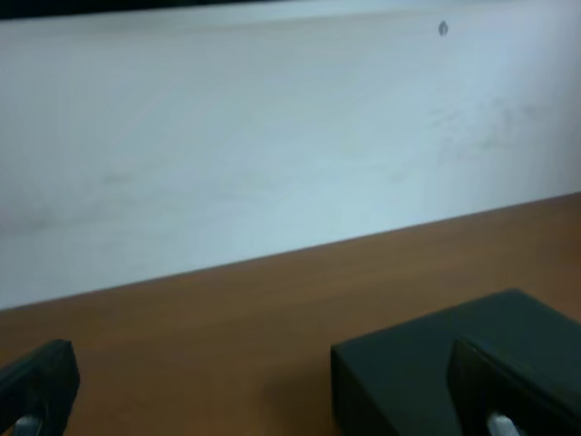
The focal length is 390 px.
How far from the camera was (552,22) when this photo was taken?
0.70 meters

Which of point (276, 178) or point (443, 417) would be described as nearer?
point (443, 417)

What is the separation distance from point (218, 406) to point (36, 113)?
432 millimetres

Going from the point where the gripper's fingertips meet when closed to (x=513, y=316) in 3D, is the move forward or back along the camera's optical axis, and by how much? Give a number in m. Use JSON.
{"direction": "forward", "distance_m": 0.266}

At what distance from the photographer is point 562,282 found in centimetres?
54.9

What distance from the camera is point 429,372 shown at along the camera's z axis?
304 millimetres

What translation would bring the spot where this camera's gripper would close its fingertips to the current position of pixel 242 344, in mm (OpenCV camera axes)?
(-51, 118, 374)

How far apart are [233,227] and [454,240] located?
0.38 meters

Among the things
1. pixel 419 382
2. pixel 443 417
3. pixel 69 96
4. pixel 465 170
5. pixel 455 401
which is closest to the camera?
pixel 455 401

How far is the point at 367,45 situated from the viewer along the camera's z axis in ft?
1.99

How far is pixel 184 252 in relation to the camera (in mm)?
624

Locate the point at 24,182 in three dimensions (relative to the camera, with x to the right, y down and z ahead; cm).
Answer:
(-36.7, -4.9, 51.6)

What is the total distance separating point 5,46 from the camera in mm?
460

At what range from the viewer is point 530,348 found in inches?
12.72

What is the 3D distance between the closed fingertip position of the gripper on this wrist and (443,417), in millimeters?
227

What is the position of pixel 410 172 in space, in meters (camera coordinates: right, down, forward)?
(0.211, -0.080, 0.709)

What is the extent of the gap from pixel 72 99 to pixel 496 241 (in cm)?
68.3

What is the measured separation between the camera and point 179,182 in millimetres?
584

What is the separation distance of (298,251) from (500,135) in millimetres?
431

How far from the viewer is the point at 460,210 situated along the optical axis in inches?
30.45

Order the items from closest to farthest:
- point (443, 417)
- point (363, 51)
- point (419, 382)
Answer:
point (443, 417) → point (419, 382) → point (363, 51)

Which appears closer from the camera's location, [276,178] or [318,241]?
[276,178]

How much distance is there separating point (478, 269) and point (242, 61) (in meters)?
0.46

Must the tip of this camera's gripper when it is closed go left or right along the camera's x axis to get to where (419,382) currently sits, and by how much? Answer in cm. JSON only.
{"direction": "right", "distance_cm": 10.2}

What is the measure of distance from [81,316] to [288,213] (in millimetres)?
350

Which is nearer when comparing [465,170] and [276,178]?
[276,178]

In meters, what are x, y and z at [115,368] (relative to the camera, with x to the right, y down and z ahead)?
(-0.202, 0.174, 0.439)
